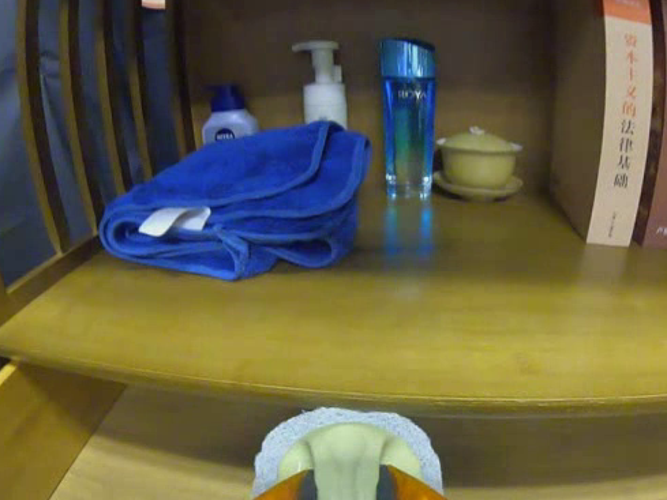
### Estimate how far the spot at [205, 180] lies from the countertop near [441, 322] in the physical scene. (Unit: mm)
209

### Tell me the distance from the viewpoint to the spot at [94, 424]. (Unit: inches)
12.5

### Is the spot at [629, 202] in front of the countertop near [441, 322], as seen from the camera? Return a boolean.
False

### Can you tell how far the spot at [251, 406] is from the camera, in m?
0.345

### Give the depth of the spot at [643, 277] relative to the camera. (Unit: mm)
276

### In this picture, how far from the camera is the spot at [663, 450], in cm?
24.4

